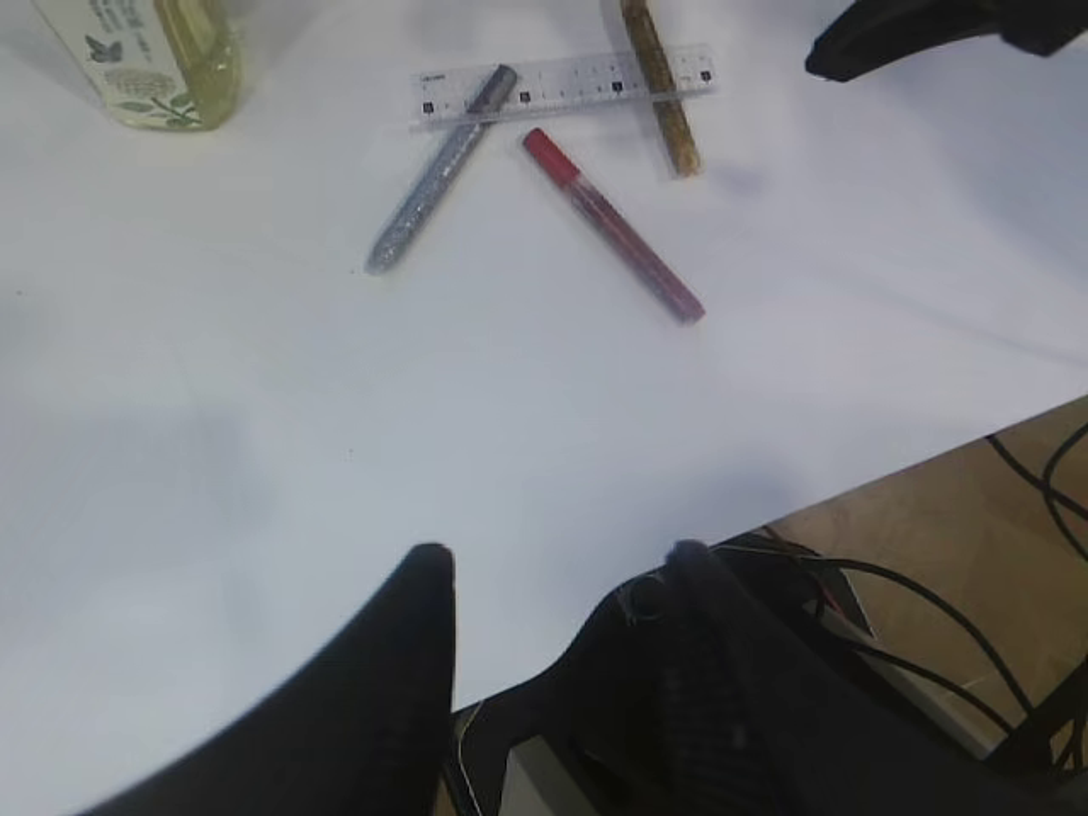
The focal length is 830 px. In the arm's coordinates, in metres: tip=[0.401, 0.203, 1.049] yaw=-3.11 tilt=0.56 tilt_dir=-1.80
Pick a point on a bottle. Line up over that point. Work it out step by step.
Bottle: pixel (145, 58)
Where the gripper would land: (457, 546)
Error right in the picture ~ -0.136 m
Error up in the picture ~ 0.200 m
Picture right, in the arm's axes = (cos(yaw), sin(yaw)) = (cos(-3.11), sin(-3.11)) = (-1.000, -0.032)
Picture up, in the arm's axes = (-sin(yaw), cos(yaw)) = (0.032, -1.000)
Move = error right * picture right + error up * picture up = -0.136 * (-1.000, -0.032) + 0.200 * (0.032, -1.000) = (0.142, -0.196) m
Target = tip + move = (0.401, 0.203) + (0.142, -0.196) = (0.543, 0.007) m
Length of the move = sqrt(0.142**2 + (-0.196)**2) = 0.242 m
Lined up to begin with (within 0.02 m)? 0.242 >= 0.02, so no
